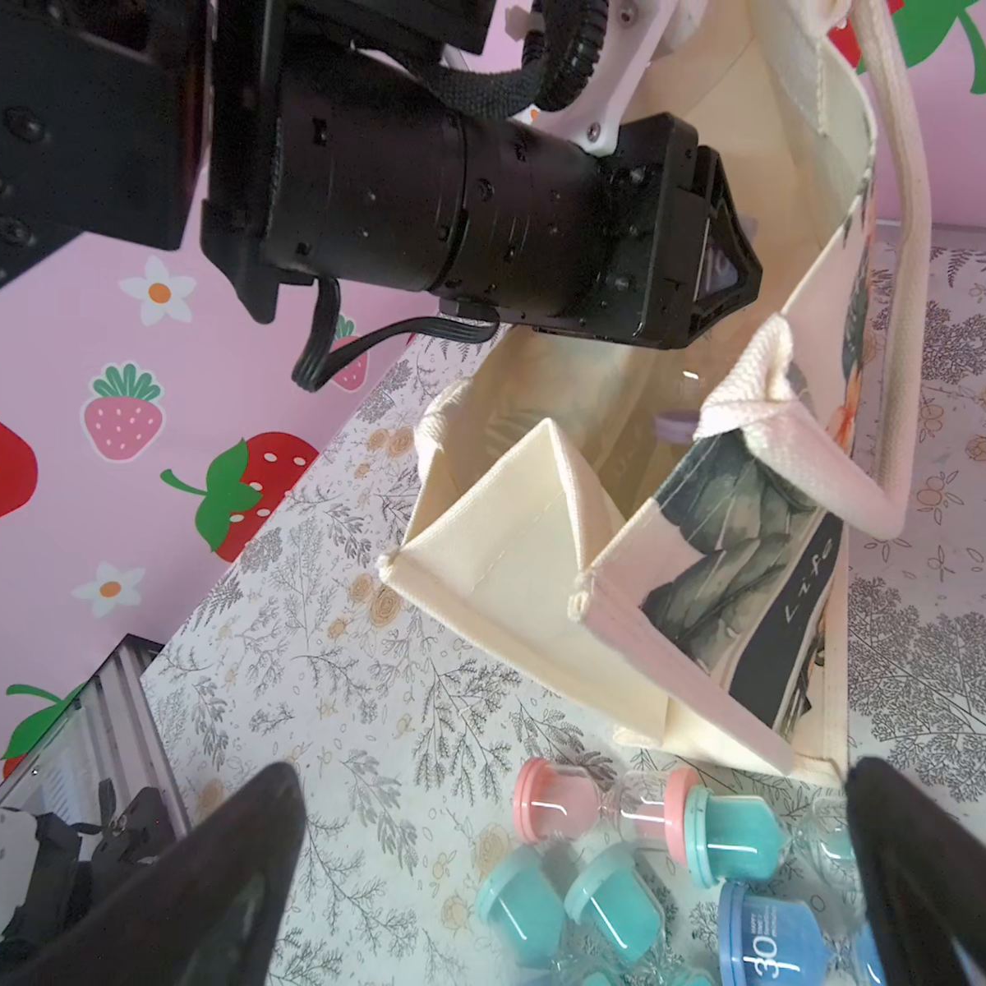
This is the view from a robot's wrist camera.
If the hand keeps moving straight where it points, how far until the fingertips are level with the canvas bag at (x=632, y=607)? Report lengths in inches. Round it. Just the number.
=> 2
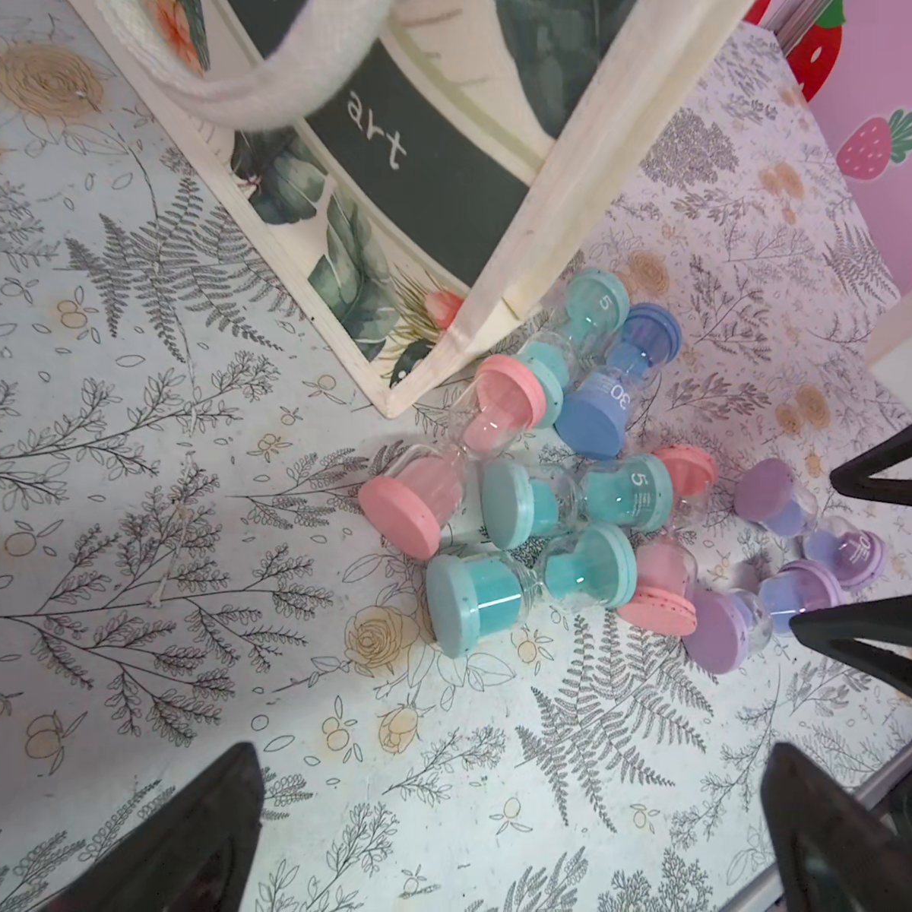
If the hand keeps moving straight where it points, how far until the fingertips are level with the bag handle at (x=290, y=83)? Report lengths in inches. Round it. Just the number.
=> 4
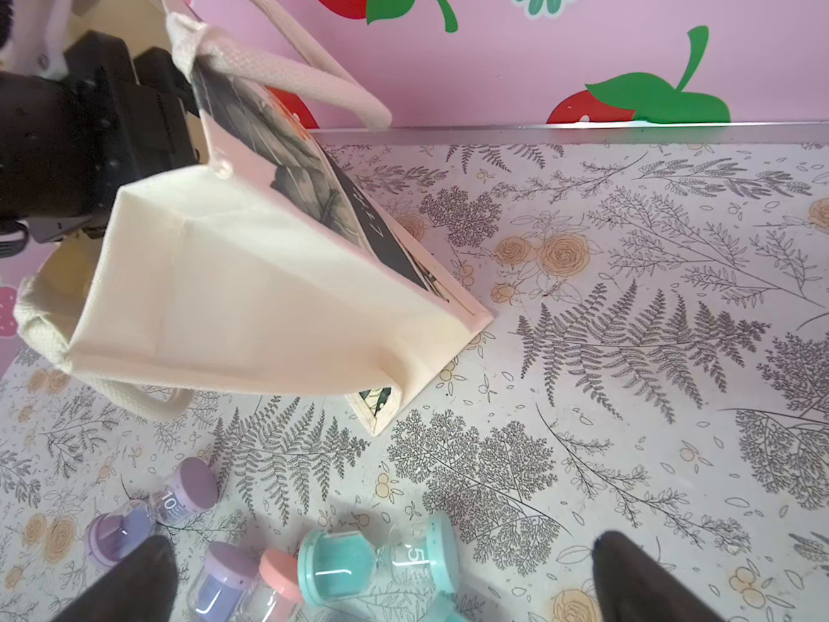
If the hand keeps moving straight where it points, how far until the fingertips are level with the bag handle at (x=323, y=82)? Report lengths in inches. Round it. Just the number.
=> 6
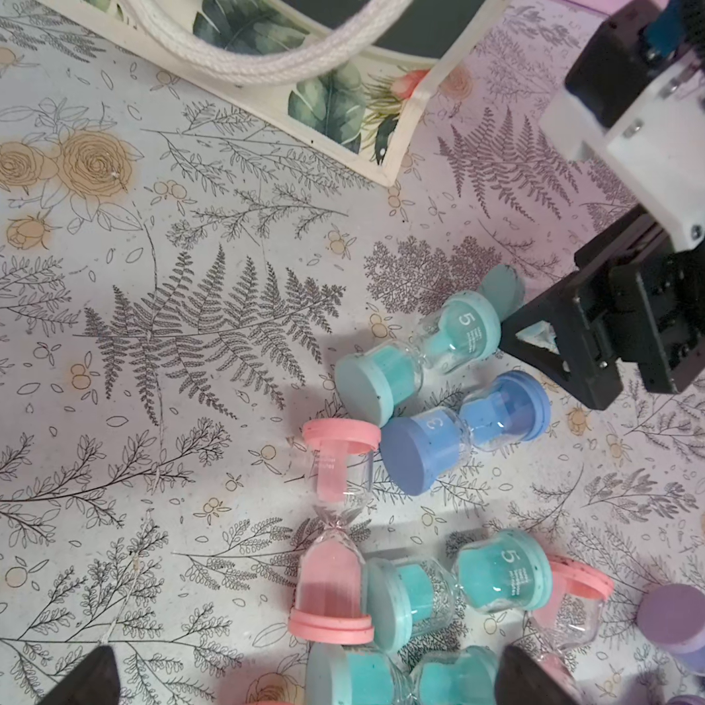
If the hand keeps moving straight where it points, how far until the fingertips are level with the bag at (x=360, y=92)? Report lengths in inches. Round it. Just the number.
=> 11
